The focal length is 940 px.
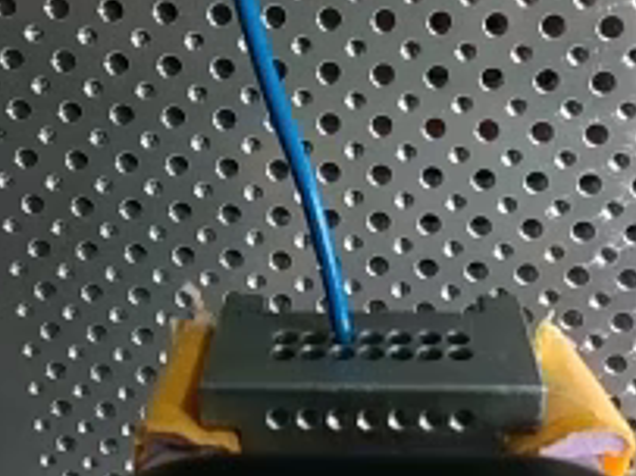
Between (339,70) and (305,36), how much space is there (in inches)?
0.70

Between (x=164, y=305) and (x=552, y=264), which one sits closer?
(x=552, y=264)

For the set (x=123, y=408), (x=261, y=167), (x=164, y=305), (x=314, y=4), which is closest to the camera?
(x=314, y=4)

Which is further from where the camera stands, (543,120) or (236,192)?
(236,192)

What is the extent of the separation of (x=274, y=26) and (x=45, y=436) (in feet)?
0.729

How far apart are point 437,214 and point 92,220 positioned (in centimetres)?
14.0

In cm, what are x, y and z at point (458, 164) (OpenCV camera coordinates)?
(5.4, -2.8, 35.8)

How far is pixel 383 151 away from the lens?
36.0 cm

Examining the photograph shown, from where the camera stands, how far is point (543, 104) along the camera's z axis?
1.129 feet

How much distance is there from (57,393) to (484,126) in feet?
0.731

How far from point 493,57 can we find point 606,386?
151 mm

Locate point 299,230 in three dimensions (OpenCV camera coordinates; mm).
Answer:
(-8, -3, 379)

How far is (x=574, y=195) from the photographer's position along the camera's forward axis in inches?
14.11

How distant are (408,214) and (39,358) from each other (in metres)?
0.177

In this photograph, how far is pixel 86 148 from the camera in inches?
14.68

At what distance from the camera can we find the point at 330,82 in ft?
1.157

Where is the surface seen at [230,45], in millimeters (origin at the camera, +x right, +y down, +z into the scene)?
(-32, -71, 348)

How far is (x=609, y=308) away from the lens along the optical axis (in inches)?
14.90

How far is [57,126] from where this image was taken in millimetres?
370

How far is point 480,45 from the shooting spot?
0.337 m

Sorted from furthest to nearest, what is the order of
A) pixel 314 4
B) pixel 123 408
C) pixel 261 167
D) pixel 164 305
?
pixel 123 408 → pixel 164 305 → pixel 261 167 → pixel 314 4

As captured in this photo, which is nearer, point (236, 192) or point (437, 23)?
point (437, 23)

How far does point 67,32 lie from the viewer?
1.159 ft
